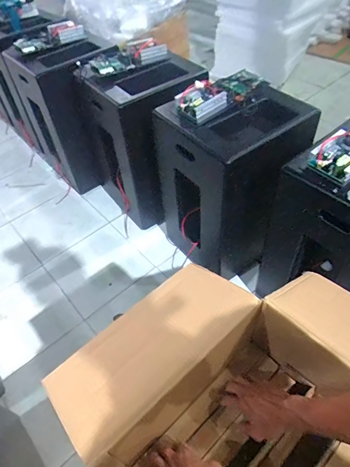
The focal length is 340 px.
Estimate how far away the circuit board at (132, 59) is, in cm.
141.1
